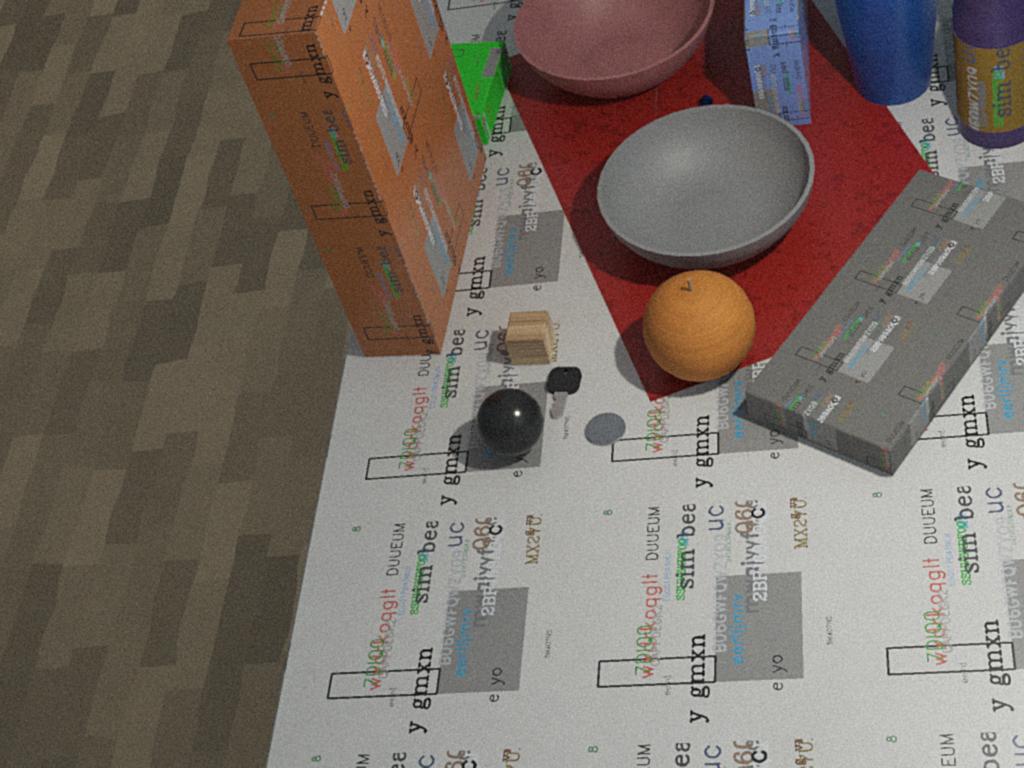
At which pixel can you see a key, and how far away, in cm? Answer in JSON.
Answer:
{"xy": [563, 386], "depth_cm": 113.6}

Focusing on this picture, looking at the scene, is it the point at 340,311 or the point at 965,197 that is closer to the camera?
the point at 965,197

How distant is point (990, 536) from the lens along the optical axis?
99.4 centimetres

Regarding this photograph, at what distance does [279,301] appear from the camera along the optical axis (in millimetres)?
2575

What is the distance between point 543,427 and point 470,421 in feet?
0.198

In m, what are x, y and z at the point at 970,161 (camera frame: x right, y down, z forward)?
(0.310, -0.151, 1.189)

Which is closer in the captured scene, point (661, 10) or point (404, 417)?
point (404, 417)

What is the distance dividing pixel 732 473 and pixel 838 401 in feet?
0.252

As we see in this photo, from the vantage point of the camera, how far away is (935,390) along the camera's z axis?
1.041m

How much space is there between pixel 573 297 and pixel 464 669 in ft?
0.959

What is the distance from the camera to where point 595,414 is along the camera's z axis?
3.671 ft

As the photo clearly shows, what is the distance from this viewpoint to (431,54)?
1.183m

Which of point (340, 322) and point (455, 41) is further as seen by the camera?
point (340, 322)

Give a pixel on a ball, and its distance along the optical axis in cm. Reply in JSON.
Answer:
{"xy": [509, 422], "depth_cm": 108.1}

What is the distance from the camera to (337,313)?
2.531 m

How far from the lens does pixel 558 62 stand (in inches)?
52.76

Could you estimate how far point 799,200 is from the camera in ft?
3.745

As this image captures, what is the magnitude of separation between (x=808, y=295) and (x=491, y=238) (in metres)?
0.236

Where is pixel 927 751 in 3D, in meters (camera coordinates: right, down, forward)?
(0.217, 0.192, 0.918)
